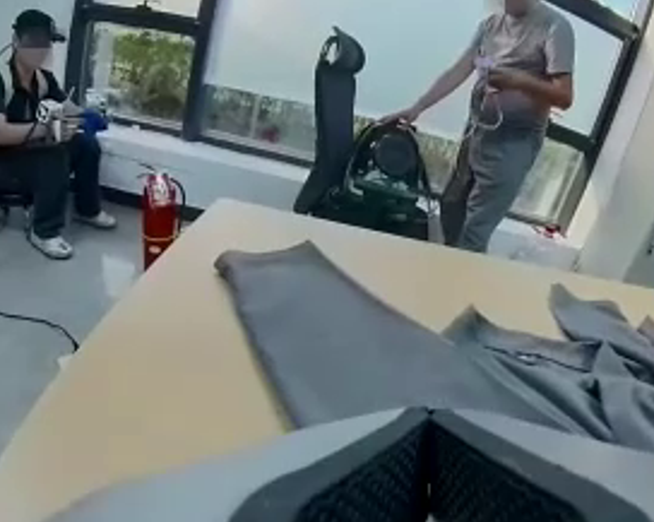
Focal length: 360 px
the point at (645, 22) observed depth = 142 cm
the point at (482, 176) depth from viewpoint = 139 cm
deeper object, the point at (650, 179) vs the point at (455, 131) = the point at (455, 131)
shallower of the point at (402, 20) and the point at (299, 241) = the point at (299, 241)
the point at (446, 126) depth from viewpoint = 200 cm
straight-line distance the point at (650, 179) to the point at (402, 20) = 166 cm
